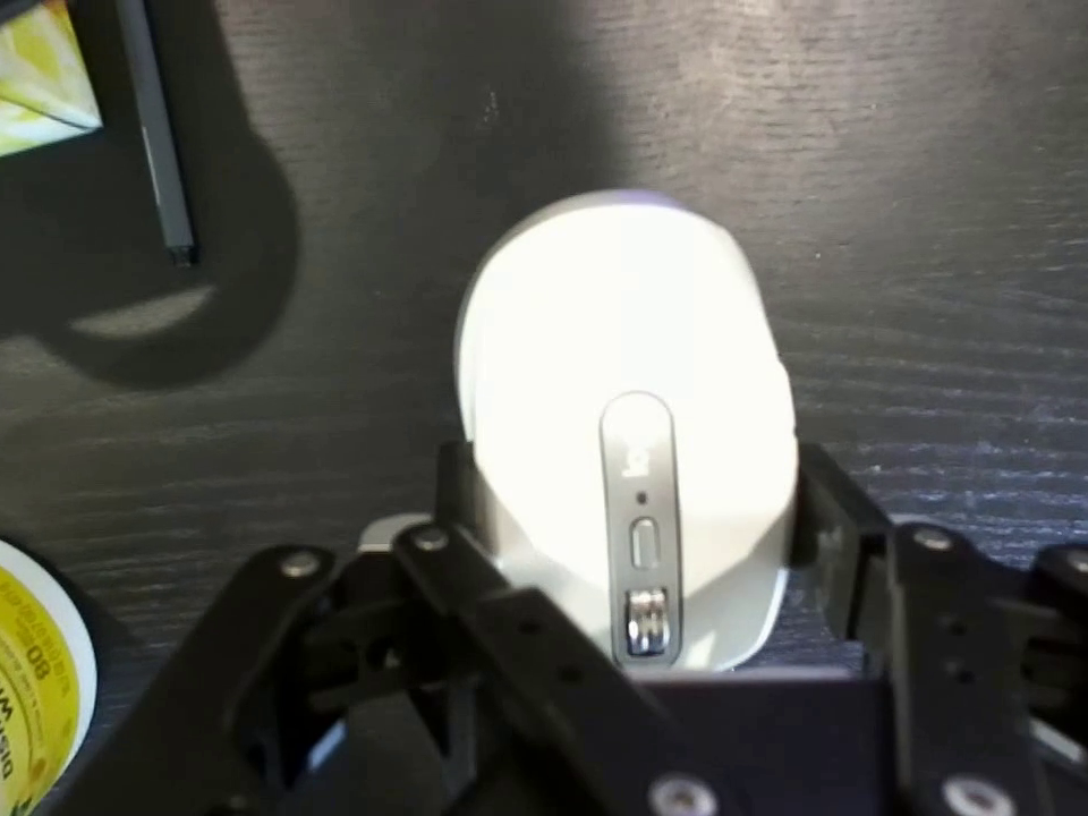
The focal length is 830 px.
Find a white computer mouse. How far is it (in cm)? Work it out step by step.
Location: (619, 370)
Opposite edges: (474, 452), (792, 415)
Span in the image = √((792 − 474)² + (452 − 415)²) = 320 px
True span ≈ 5.8 cm
Depth = focal length × true span / span in the image = 830 × 5.8 / 320 = 15.0 cm
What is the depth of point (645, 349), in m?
0.149
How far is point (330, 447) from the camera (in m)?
0.288
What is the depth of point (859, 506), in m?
0.139
